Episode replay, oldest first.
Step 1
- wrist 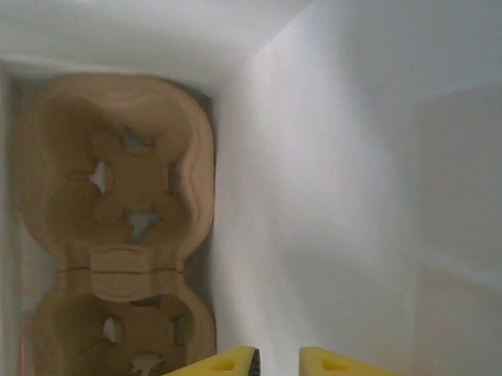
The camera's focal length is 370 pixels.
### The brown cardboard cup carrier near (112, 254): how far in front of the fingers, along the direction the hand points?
0.080 meters.

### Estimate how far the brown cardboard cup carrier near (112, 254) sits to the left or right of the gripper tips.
Left 0.076 meters.

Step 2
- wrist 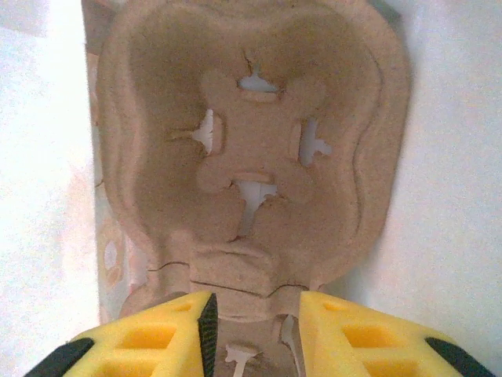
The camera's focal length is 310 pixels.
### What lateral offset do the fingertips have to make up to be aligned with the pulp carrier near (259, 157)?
Right 0.002 meters.

